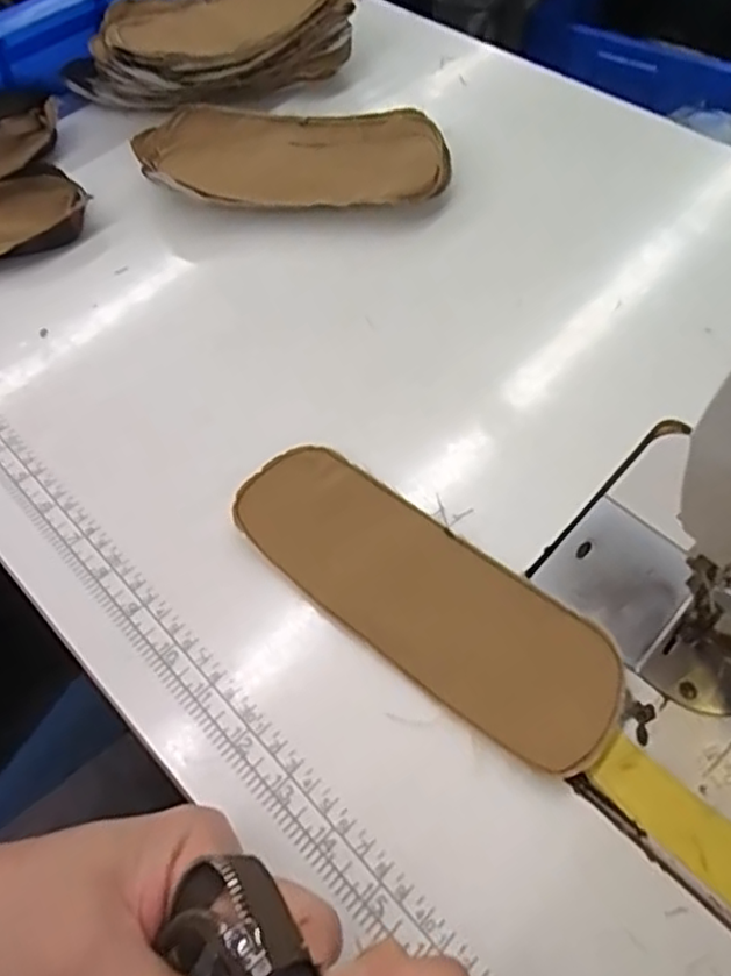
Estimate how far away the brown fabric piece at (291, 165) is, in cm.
50.6
